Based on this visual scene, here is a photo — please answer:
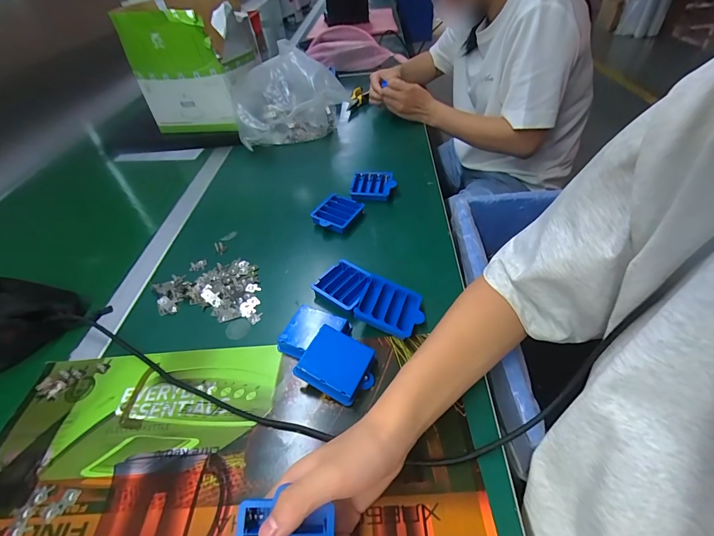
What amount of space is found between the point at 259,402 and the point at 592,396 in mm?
301

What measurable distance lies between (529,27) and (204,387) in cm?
79.7

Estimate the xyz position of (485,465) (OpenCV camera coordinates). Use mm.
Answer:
(113, 174, 310)

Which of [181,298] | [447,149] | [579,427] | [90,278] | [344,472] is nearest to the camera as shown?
[344,472]

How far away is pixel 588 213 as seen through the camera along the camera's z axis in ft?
0.900

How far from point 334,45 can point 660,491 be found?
1.268 metres

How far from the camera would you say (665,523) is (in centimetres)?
25.7

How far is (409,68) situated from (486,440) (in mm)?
924

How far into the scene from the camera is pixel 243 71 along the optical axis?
0.754 meters

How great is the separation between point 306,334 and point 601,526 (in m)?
0.309

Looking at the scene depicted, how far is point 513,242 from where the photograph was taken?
1.309 feet

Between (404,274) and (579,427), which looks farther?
(404,274)

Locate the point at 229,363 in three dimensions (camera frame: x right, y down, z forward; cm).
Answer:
(-14.7, 11.0, 40.5)

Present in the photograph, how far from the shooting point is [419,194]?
2.060 feet

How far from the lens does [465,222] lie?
1.804ft

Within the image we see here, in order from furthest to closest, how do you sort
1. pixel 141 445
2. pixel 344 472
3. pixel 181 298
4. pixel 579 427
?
pixel 181 298, pixel 141 445, pixel 579 427, pixel 344 472

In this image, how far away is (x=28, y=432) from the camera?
364 mm

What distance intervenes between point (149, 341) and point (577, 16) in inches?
35.18

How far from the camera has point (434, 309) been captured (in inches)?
17.17

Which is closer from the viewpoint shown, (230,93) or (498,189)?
(230,93)

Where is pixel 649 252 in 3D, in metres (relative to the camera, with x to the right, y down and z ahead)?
(0.195, -0.010, 0.234)

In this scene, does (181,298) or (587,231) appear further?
(181,298)

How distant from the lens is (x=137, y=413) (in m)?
0.371
